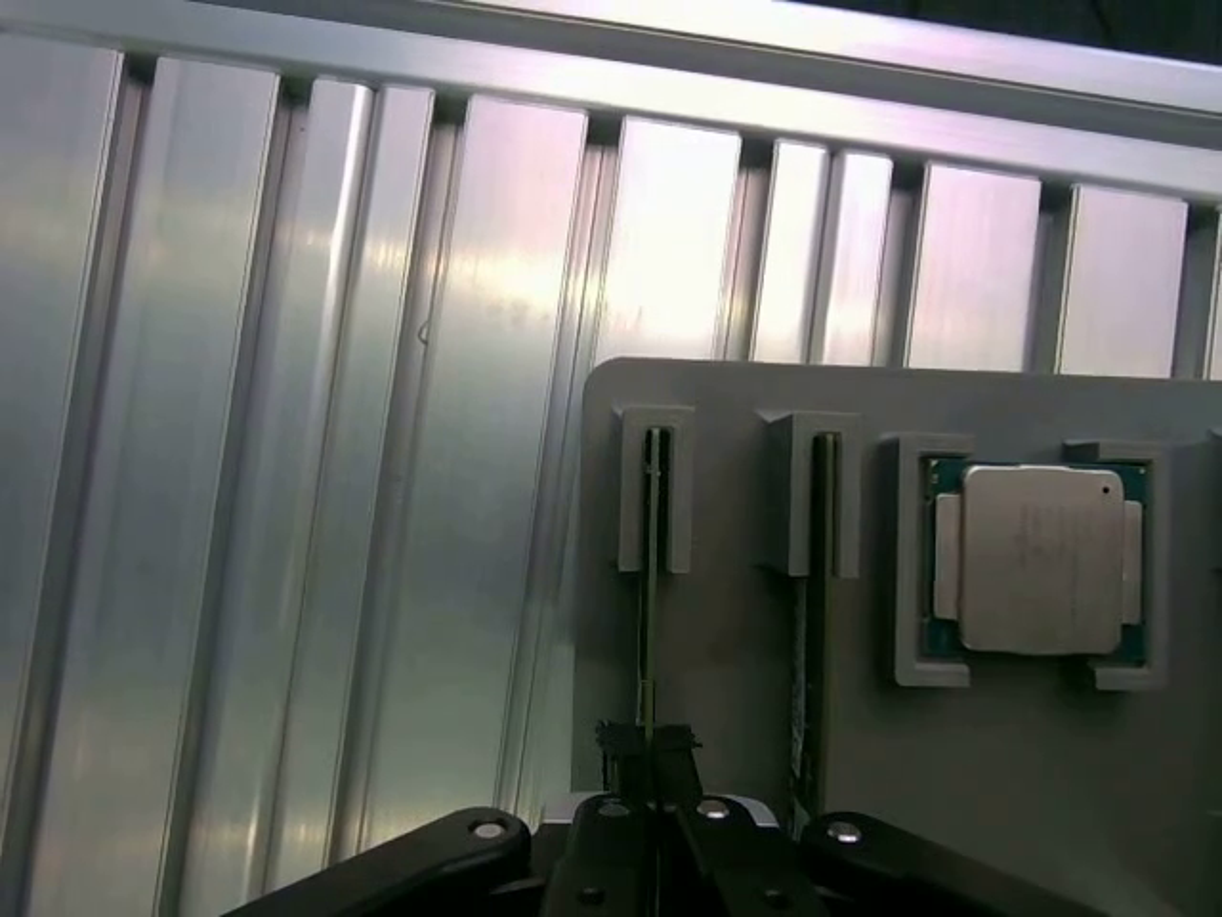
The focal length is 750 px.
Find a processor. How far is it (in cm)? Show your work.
Location: (1041, 560)
Opposite edges: (928, 557), (1140, 564)
Size in the image = sqrt((1140 - 928)^2 + (564 - 557)^2) = 212 px
True size: about 5.1 cm
Distance = focal length * true size / size in the image = 750 * 5.1 / 212 = 18.0 cm
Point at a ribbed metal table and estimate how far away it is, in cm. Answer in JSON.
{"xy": [285, 478], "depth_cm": 18.6}
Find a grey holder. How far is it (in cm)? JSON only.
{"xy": [734, 661], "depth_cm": 18.2}
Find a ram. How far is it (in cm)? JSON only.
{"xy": [652, 575], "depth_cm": 16.3}
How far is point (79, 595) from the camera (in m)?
0.18
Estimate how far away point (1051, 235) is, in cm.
19.7
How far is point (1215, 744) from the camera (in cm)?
18.5
